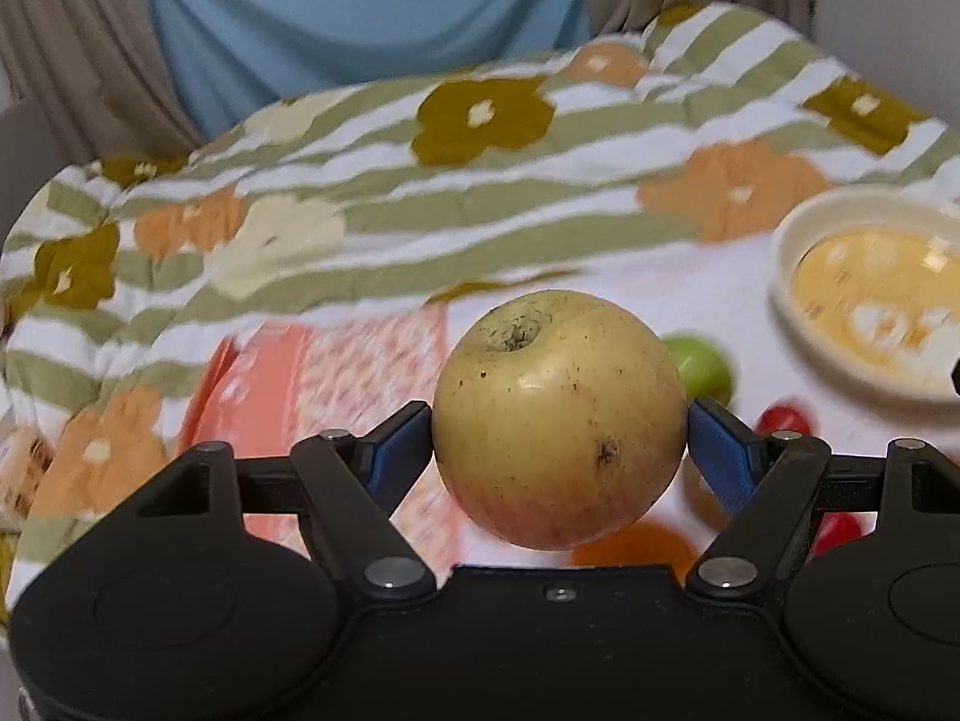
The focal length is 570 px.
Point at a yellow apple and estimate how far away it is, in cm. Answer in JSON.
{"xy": [560, 419], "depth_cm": 12.3}
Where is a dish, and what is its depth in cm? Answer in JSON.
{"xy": [885, 301], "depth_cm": 33.7}
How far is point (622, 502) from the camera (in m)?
0.129
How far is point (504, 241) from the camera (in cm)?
74.4
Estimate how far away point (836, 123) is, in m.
0.876
